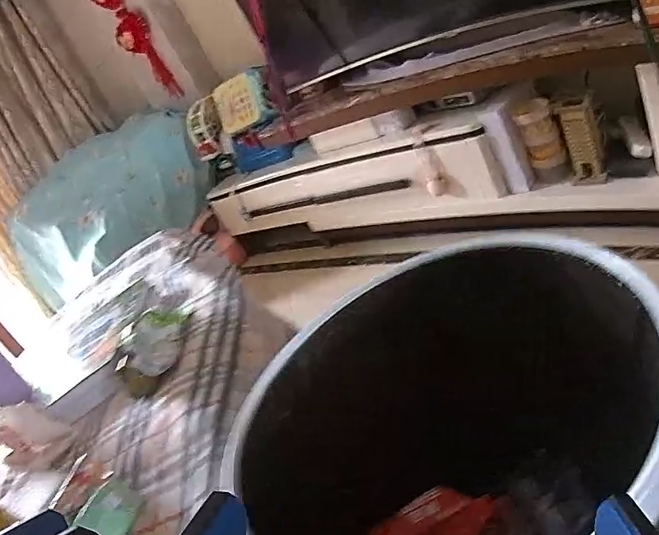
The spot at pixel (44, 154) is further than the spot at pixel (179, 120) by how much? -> Around 0.43 m
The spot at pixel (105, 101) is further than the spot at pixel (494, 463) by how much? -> Around 2.26 m
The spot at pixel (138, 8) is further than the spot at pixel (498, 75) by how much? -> Around 0.80 m
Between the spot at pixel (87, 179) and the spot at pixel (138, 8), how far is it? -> Around 0.76 m
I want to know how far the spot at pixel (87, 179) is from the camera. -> Around 1.92 m
